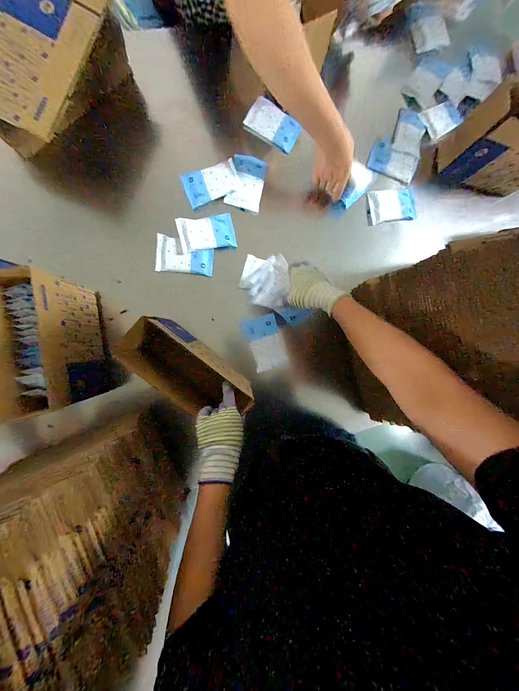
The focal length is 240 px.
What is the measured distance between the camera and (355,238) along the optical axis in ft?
2.44

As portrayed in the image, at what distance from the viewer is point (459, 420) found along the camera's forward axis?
26.7 cm

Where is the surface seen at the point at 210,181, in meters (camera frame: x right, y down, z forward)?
(-0.126, -0.418, 0.607)

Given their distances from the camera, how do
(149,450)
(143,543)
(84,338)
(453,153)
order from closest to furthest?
(143,543)
(149,450)
(84,338)
(453,153)

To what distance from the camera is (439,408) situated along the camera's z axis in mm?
289

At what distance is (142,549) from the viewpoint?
13.17 inches

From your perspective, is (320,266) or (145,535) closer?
(145,535)

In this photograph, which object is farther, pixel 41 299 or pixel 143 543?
pixel 41 299

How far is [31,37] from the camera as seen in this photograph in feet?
1.41

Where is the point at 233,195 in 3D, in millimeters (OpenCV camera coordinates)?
(-67, -388, 615)

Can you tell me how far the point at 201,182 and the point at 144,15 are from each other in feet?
2.71

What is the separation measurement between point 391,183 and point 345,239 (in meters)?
0.21

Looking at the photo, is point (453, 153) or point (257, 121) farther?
point (453, 153)

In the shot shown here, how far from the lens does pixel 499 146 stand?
65.6cm

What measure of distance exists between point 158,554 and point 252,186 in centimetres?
78.2

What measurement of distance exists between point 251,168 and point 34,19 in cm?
45.3

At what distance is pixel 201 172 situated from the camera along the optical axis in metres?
0.61

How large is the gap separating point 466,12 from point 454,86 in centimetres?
48.3

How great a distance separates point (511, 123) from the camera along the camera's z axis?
0.63m

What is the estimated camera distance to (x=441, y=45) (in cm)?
81.7

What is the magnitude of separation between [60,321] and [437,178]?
115.6cm

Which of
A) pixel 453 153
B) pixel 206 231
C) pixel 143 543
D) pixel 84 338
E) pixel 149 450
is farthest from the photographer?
pixel 453 153

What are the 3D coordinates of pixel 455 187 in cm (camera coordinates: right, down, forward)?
(64.2, -51.9, 78.0)
